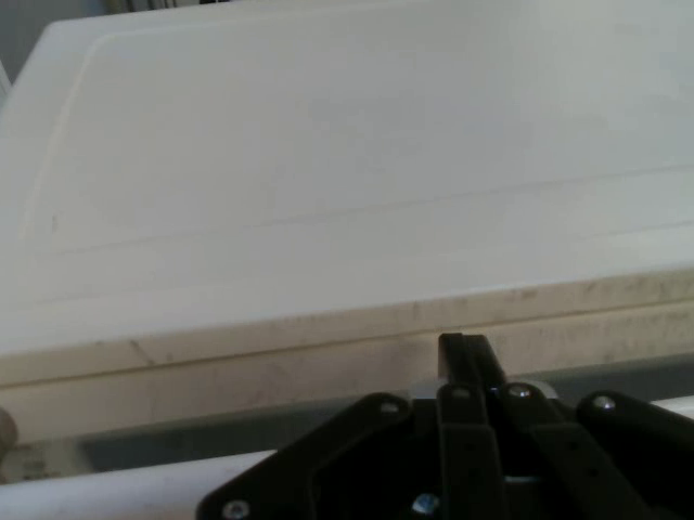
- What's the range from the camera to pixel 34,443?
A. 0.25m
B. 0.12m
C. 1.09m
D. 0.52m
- A
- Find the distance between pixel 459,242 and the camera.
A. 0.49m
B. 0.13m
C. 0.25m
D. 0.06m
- C
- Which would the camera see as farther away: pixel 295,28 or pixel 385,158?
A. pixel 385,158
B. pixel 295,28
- B
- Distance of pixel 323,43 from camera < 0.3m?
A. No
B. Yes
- A
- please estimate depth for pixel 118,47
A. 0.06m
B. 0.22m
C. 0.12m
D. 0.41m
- D
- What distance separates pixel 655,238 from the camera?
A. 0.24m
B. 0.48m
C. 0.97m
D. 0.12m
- A
